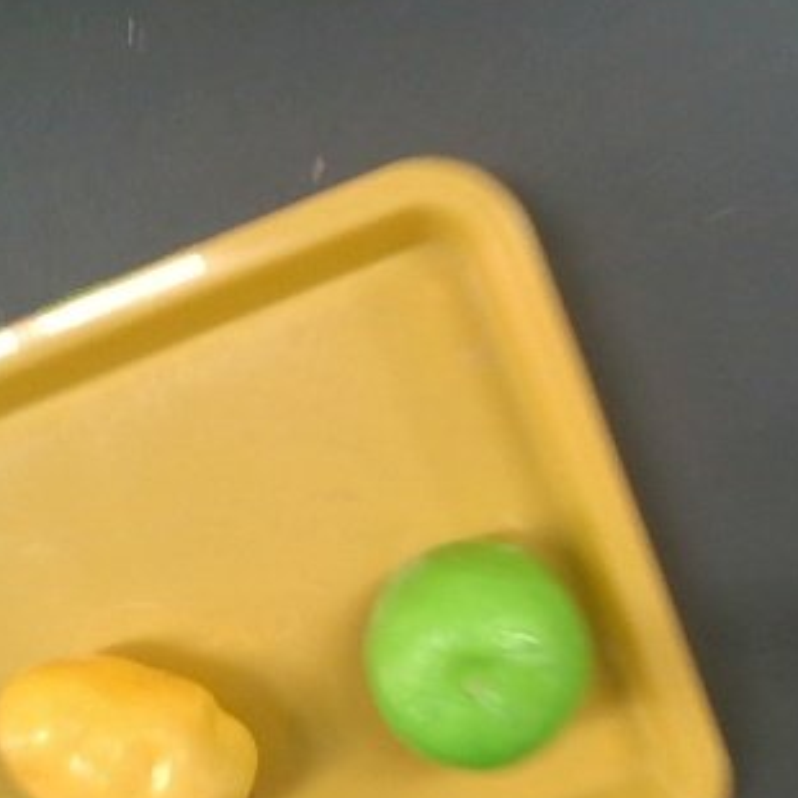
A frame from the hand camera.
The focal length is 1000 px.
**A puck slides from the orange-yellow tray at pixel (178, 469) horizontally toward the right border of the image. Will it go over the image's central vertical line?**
yes

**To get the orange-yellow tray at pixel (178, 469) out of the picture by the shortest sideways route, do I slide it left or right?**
left

